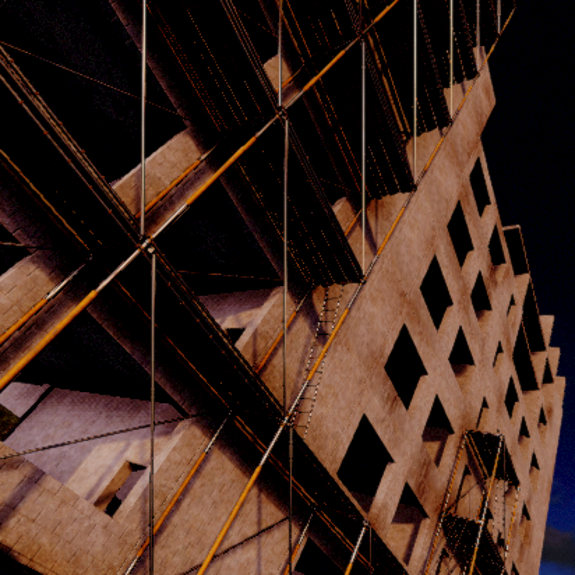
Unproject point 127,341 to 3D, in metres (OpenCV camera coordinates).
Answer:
(-2.74, 0.96, 7.72)

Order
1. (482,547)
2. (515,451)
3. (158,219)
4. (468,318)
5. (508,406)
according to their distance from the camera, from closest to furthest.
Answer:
(158,219) < (482,547) < (468,318) < (515,451) < (508,406)

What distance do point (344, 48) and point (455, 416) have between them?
14917mm

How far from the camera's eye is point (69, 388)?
13361 millimetres

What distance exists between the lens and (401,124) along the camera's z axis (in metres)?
16.5

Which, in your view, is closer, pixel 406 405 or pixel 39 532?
pixel 39 532

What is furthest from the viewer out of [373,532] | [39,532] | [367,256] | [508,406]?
[508,406]

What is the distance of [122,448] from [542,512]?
3393 cm

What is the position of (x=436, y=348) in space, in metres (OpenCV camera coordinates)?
(6.06, 2.52, 17.76)

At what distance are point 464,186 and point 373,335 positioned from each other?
10908 millimetres

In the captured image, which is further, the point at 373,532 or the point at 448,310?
the point at 448,310

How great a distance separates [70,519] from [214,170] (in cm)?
693

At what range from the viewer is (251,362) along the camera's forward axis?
9.91 metres

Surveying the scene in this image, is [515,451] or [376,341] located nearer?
[376,341]

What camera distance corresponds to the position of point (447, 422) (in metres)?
18.6

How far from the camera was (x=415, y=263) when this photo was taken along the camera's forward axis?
54.9 feet

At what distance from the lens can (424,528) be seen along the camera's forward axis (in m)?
16.2

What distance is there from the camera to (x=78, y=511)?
6750mm

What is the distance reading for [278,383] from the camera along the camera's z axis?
1051cm

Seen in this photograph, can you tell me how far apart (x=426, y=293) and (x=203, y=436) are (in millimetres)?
14528

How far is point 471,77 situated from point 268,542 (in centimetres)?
1774

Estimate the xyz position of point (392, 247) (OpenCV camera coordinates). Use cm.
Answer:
(363, -127, 1544)

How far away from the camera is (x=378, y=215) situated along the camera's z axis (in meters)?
14.8
